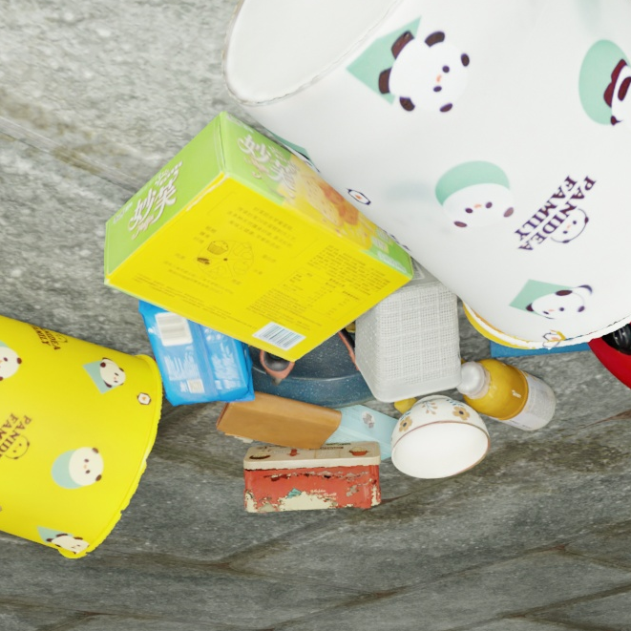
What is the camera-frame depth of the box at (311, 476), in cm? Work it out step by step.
Edges: (243, 479), (378, 475)
Real size across the view ≈ 16.8 cm
Apparent size = sqrt((378 - 243)^2 + (479 - 475)^2) = 135 px
Focal length ≈ 880 px
Depth = focal length * real size / apparent size = 880 * 16.8 / 135 = 109.5 cm
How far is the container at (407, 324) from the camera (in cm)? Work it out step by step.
Edges: (414, 262), (414, 397)
Real size across the view ≈ 12.9 cm
Apparent size = 397 - 262 = 135 px
Depth = focal length * real size / apparent size = 880 * 12.9 / 135 = 84.1 cm
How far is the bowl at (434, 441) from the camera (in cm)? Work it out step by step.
Edges: (391, 437), (489, 437)
Real size across the view ≈ 11.3 cm
Apparent size = 489 - 391 = 98 px
Depth = focal length * real size / apparent size = 880 * 11.3 / 98 = 101.5 cm
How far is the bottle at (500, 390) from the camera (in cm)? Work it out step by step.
Edges: (460, 375), (554, 412)
Real size across the view ≈ 12.0 cm
Apparent size = sqrt((554 - 460)^2 + (412 - 375)^2) = 101 px
Depth = focal length * real size / apparent size = 880 * 12.0 / 101 = 104.6 cm
